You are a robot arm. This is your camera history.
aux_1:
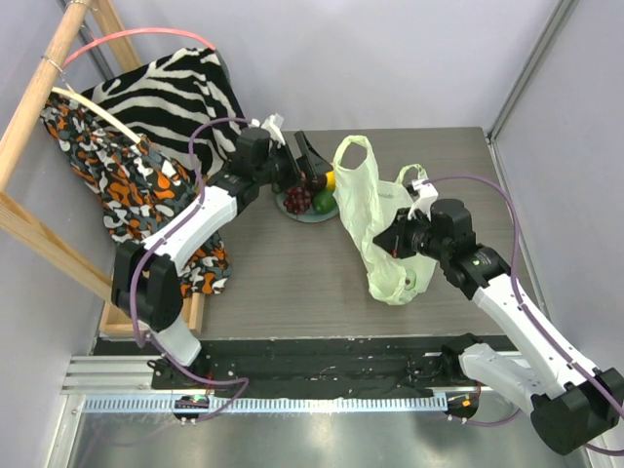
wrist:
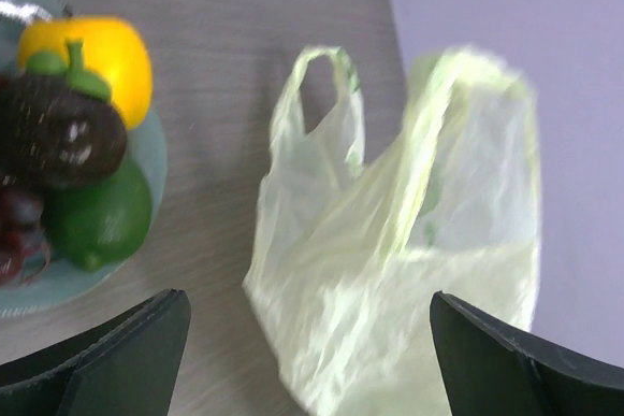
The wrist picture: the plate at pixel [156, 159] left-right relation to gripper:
left
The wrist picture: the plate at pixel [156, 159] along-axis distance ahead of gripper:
19 cm
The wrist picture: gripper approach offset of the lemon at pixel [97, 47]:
16 cm
